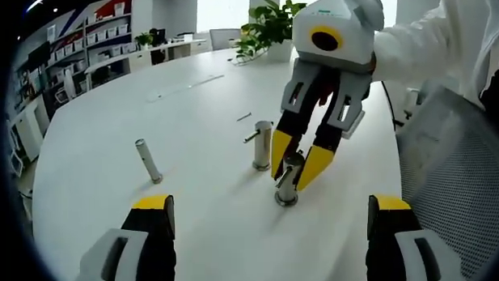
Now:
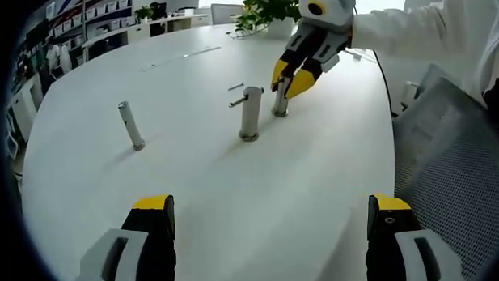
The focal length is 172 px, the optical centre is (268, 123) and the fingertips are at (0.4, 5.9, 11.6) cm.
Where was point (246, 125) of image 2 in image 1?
[259, 157]
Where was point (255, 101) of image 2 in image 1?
[266, 135]
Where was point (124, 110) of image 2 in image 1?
[142, 148]
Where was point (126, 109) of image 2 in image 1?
[143, 147]
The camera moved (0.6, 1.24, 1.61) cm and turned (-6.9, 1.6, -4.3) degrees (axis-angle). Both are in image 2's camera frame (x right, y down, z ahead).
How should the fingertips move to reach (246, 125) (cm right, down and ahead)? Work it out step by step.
In image 1: (259, 157)
Lens distortion: small
Corrected for the turn = (259, 157) rotated by (6.9, -1.6, 4.3) degrees = (253, 135)
Disparity in y = 135 - 125 = 10 px
Pixels from centre = 135 - 123 = 12 px
Depth = (focal length × move down - pixels from centre × move ahead) / disparity = (172 × 1.24 - 12 × 1.61) / 10 = (213.28 - 19.32) / 10 = 193.96 / 10 = 19.4 cm
Right of the camera = (x - centre x) × depth / focal length = (246 - 268) × 19.4 / 172 = -2.5 cm
Down from the camera = (y - centre y) × depth / focal length = (125 - 123) × 19.4 / 172 = 0.2 cm
From the fingertips = (right, down, depth) - fingertips = (-2.5, 0.2, 19.4) - (0.4, 5.9, 11.6) = (-2.9, -5.7, 7.8) cm
Is that point where the fingertips would close? no
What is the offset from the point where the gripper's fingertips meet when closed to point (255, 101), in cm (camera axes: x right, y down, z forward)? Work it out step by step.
In image 1: (266, 135)
Lens distortion: small
Corrected for the turn = (266, 135) rotated by (6.9, -1.6, 4.3) degrees = (261, 114)
Disparity in y = 114 - 101 = 13 px
Pixels from centre = 114 - 123 = -9 px
Depth = (focal length × move down - pixels from centre × move ahead) / disparity = (172 × 1.24 - (-9) × 1.61) / 13 = (213.28 - (-14.49)) / 13 = 227.77 / 13 = 17.5 cm
Right of the camera = (x - centre x) × depth / focal length = (255 - 268) × 17.5 / 172 = -1.3 cm
Down from the camera = (y - centre y) × depth / focal length = (101 - 123) × 17.5 / 172 = -2.2 cm
From the fingertips = (right, down, depth) - fingertips = (-1.3, -2.2, 17.5) - (0.4, 5.9, 11.6) = (-1.7, -8.1, 5.9) cm
Is that point where the fingertips would close? no
